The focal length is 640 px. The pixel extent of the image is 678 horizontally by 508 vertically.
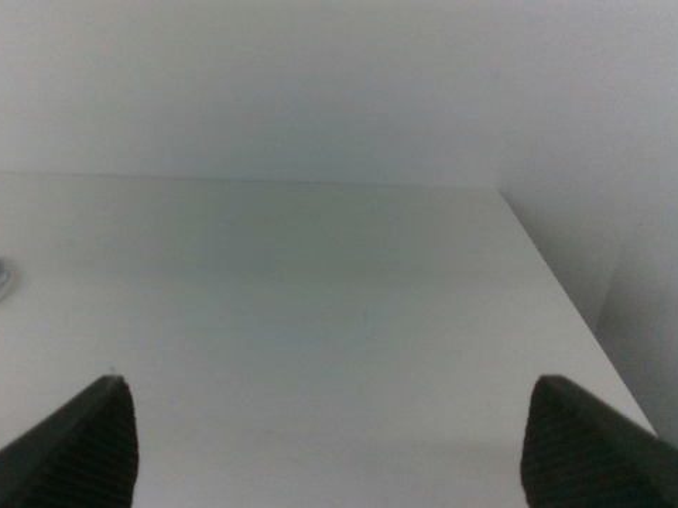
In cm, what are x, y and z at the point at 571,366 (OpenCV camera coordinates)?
(14.4, 7.0, 41.2)

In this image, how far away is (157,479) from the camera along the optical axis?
301mm

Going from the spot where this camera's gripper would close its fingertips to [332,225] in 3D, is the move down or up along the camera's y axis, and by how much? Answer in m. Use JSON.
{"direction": "up", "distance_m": 0.058}

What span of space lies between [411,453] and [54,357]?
216 mm

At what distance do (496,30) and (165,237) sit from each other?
345 millimetres

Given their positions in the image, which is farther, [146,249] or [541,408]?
[146,249]

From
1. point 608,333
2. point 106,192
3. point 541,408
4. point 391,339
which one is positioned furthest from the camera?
point 608,333

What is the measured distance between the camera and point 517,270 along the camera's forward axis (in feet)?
1.71

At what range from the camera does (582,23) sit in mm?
587

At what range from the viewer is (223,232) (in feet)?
1.77

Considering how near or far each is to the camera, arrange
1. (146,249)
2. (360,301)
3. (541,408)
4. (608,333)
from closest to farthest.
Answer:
1. (541,408)
2. (360,301)
3. (146,249)
4. (608,333)

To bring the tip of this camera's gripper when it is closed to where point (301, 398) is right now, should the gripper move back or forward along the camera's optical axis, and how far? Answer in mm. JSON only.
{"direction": "forward", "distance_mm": 242}

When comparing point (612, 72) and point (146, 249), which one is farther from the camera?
point (612, 72)

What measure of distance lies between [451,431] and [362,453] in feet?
0.17

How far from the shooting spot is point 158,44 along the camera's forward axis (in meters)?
0.56

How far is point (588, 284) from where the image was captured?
735mm

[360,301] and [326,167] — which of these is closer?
[360,301]

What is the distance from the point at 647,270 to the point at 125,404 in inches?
26.01

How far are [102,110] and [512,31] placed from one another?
1.254 feet

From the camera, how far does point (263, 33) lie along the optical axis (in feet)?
1.86

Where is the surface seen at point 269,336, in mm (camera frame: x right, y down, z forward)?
(-45, 54, 411)

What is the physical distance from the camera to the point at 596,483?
0.10 meters

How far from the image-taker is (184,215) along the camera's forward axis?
56.2 cm

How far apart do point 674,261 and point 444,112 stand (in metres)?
0.26

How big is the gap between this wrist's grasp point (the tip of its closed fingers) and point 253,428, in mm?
230

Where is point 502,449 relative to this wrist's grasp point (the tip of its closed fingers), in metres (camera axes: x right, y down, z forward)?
(0.087, 0.069, 0.223)

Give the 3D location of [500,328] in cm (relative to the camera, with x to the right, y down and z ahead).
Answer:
(10.9, 5.0, 44.3)
